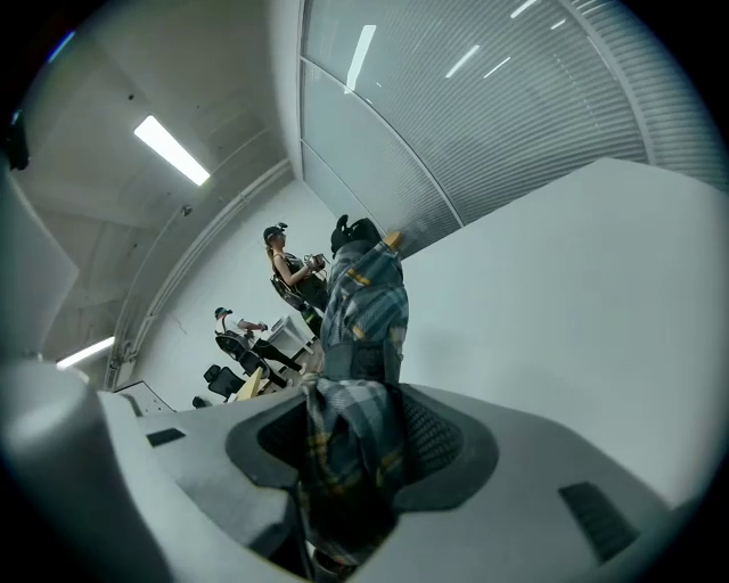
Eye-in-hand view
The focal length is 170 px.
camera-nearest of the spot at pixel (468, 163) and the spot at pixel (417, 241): the spot at pixel (468, 163)
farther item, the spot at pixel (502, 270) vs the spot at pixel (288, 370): the spot at pixel (288, 370)
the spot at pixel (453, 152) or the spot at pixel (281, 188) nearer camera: the spot at pixel (453, 152)
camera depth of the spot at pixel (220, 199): 2.27 meters
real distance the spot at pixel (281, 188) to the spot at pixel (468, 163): 3.19 meters
